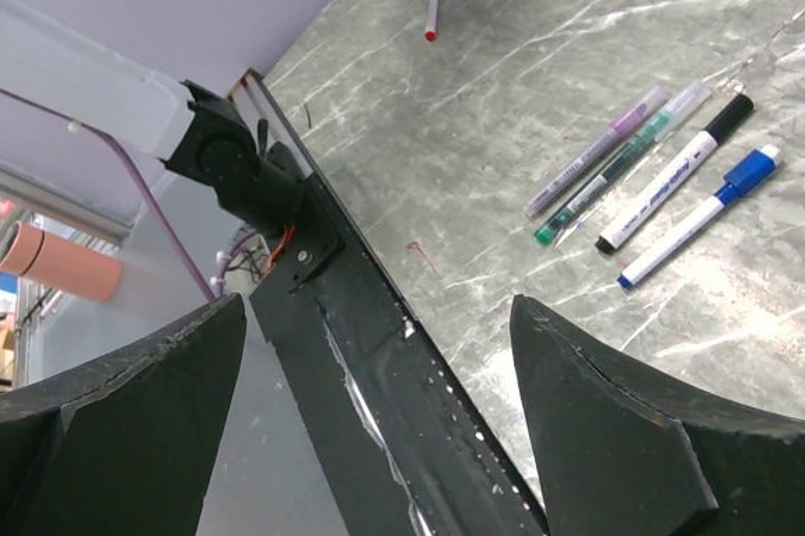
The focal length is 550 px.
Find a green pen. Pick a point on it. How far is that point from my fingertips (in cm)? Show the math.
Where the fingertips would meet: at (374, 309), depth ≈ 14.9 cm
Green pen: at (686, 102), depth ≈ 34.4 cm
Ahead = object depth - fingertip depth = 34.4 - 14.9 = 19.5 cm
Right of the fingertips ≈ 19.0 cm
Down from the fingertips ≈ -10.5 cm
Distance = √(ahead² + right² + down²) = √(19.5² + 19.0² + (-10.5)²) = 29.2 cm
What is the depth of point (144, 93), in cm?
41.5
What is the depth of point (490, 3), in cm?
51.2
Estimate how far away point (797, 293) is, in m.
0.274
